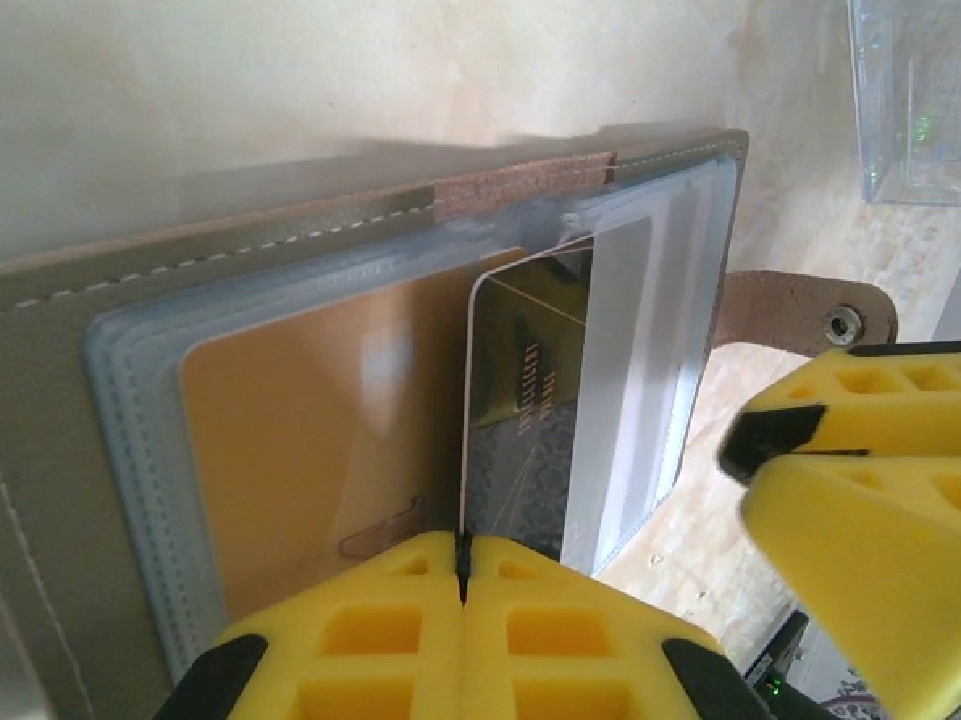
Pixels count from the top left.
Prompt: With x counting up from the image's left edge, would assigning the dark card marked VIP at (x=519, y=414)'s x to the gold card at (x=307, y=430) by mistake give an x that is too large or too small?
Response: Too large

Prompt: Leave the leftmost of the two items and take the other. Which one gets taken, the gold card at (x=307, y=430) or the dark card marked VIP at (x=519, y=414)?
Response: The dark card marked VIP

